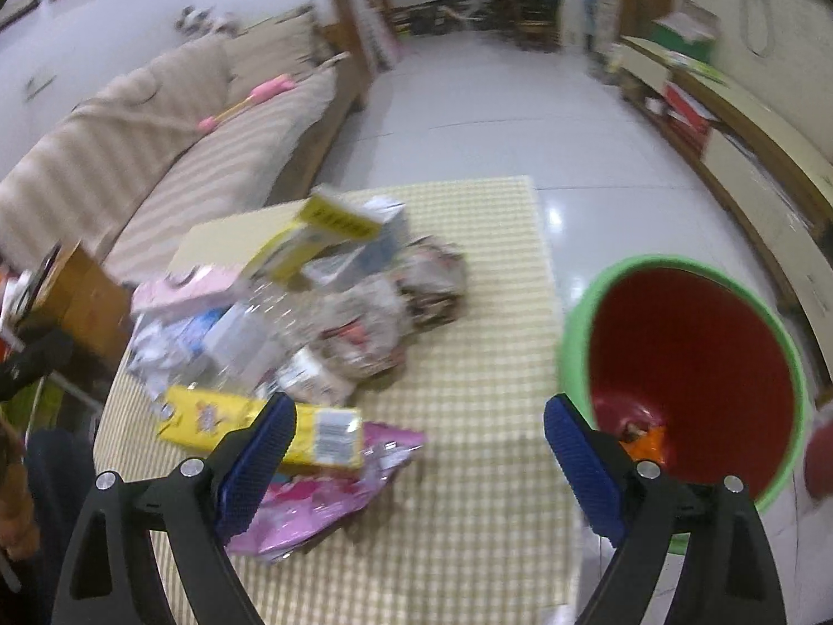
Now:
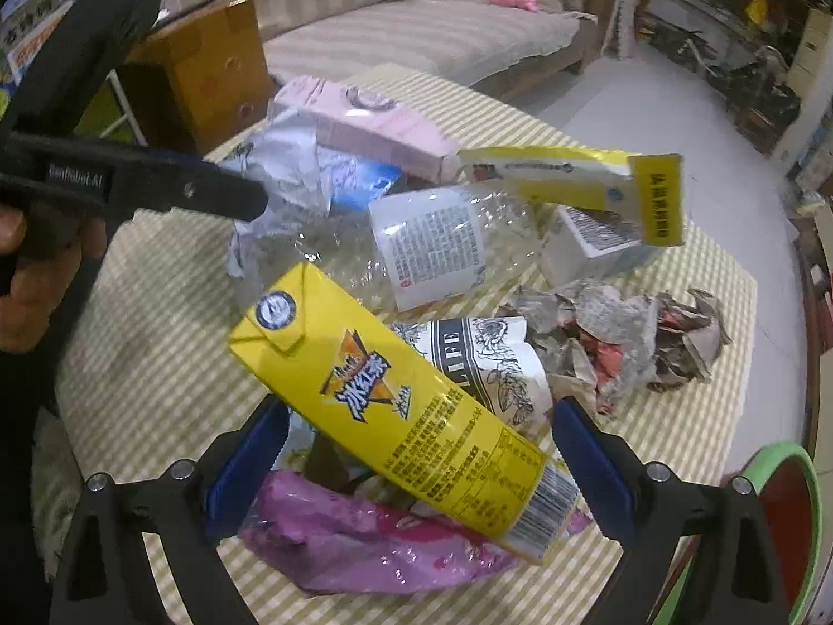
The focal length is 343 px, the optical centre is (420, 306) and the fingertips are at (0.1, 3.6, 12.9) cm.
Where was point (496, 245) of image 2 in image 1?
[275, 317]
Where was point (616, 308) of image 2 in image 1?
[333, 304]
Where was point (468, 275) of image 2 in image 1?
[270, 345]
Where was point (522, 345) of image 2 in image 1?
[306, 361]
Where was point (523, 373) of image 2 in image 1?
[310, 375]
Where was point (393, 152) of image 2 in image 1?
[208, 301]
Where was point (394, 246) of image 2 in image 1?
[224, 355]
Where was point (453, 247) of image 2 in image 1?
[252, 335]
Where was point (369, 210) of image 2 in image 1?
[204, 345]
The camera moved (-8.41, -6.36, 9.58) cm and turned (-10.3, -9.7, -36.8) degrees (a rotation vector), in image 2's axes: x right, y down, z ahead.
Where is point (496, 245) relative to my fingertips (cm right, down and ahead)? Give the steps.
Match in image 1: (275, 317)
Lens distortion: too large to triangulate
Depth ≈ 17.9 cm
Right of the camera ≈ 4.1 cm
Down from the camera ≈ -3.3 cm
Offset = (right, down, depth) − fingertips = (4.1, -3.3, 17.9) − (0.1, 3.6, 12.9) = (4.0, -6.9, 5.0) cm
Between the fingers? no
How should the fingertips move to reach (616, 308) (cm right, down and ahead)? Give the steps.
Match in image 1: (333, 304)
Lens distortion: too large to triangulate
Depth ≈ 13.5 cm
Right of the camera ≈ 8.7 cm
Down from the camera ≈ 0.1 cm
Offset = (right, down, depth) − fingertips = (8.7, 0.1, 13.5) − (0.1, 3.6, 12.9) = (8.6, -3.5, 0.6) cm
Between the fingers? no
